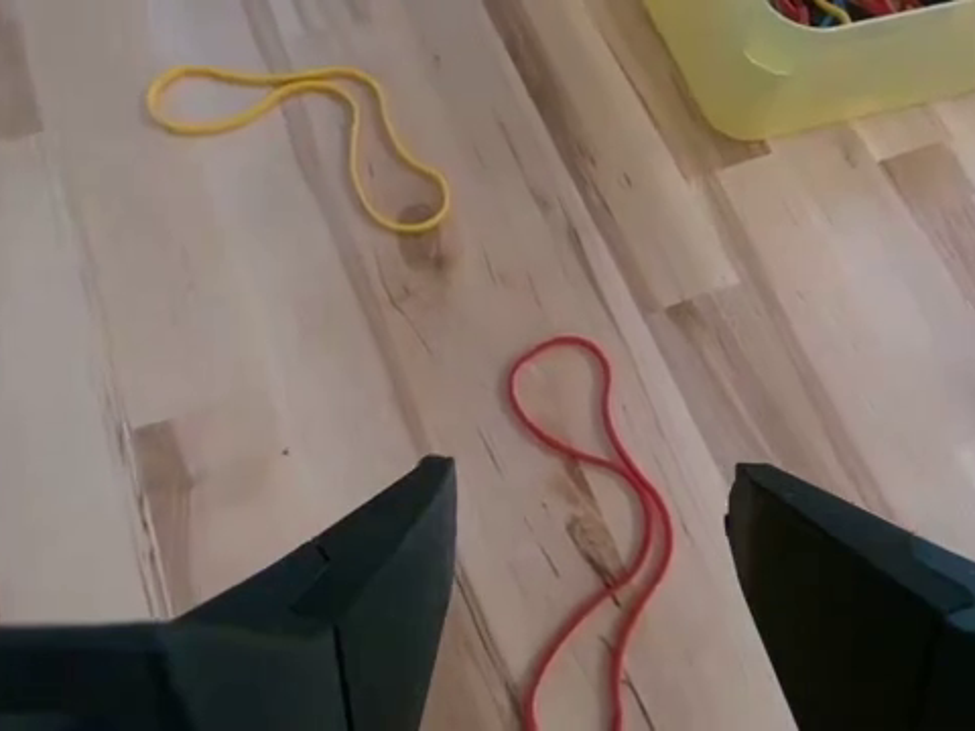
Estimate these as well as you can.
What left-right and up-down translation of the end effector aligns it with the yellow bin at <785, 78>, leaving depth alone?
Answer:
right: 7.7cm, up: 7.0cm
After a 26cm push forward along its pointing axis, is the end effector still shy of the yellow bin at <785, 78>?
Answer:
no
